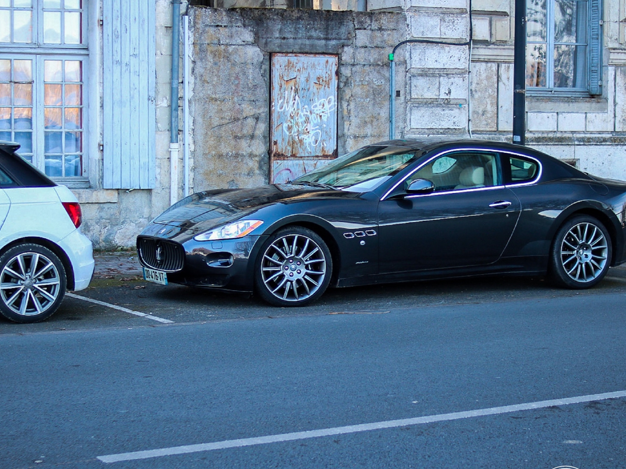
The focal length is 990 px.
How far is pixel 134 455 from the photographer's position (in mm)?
4626

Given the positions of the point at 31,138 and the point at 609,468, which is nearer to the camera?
the point at 609,468

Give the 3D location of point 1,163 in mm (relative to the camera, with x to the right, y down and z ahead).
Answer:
(-2555, -583, 8060)

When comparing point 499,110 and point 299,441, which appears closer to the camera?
point 299,441

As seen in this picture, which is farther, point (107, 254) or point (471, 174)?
point (107, 254)

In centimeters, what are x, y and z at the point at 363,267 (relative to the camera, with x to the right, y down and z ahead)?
(47, 31, 929)

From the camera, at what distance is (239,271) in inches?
345

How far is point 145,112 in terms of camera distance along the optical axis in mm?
13315

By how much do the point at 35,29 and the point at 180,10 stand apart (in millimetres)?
1954

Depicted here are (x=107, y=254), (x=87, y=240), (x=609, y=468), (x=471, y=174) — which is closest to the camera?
(x=609, y=468)

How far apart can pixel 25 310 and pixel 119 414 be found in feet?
9.99

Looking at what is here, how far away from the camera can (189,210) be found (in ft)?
31.3

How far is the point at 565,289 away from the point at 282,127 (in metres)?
5.16

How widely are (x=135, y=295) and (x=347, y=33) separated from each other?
241 inches

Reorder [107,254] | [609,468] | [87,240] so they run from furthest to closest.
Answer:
1. [107,254]
2. [87,240]
3. [609,468]

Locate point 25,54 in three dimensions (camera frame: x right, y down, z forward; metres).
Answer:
(-3.81, -2.40, 13.06)

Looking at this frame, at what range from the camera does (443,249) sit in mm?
9626

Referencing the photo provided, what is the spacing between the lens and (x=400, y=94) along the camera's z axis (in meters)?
14.6

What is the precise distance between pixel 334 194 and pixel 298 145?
484cm

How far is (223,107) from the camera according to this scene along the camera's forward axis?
13.7 metres

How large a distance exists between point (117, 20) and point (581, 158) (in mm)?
7518

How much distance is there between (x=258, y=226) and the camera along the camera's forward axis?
8815mm

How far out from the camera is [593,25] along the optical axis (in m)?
16.2
